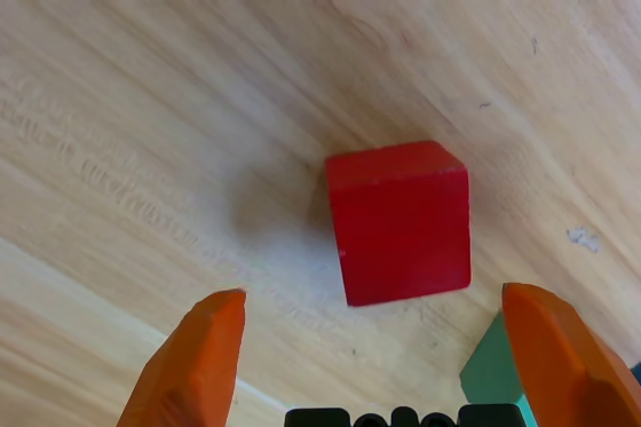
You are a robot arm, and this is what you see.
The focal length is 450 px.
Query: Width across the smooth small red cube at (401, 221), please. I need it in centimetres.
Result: About 3.9 cm.
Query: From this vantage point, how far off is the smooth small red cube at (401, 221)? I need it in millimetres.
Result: About 129 mm.
